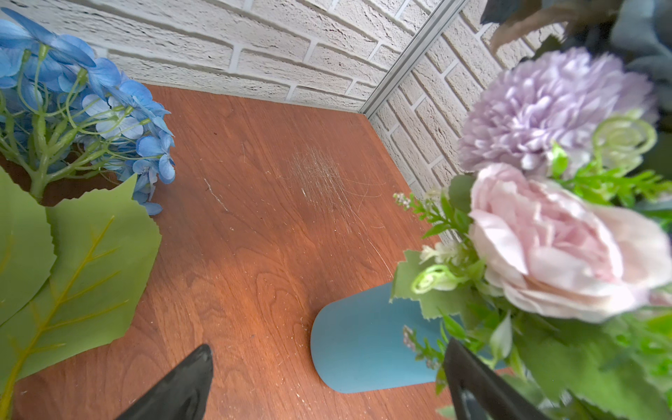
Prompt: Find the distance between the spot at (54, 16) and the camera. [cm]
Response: 26.3 cm.

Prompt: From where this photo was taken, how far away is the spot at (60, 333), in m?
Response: 0.160 m.

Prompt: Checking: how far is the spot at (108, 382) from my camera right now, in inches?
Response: 7.5 in.

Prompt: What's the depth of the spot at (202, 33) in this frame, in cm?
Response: 34.9 cm.

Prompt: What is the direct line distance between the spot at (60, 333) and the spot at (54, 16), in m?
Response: 0.327 m.

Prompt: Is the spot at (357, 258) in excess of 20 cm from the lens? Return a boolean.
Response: True

